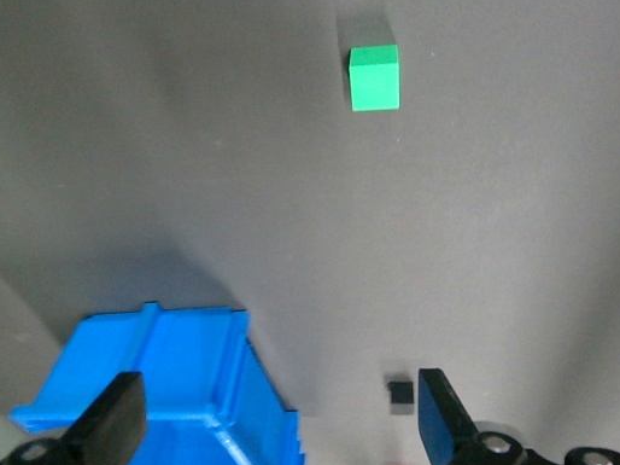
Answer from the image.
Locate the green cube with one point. (375, 79)
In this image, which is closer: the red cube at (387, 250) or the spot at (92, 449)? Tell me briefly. This photo doesn't show any red cube.
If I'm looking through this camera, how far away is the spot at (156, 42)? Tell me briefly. From where the picture was taken, the spot at (156, 42) is about 0.37 m away.
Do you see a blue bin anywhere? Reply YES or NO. YES
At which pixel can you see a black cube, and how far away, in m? (401, 391), 0.68 m
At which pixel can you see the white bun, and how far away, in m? The camera can't see the white bun from here.
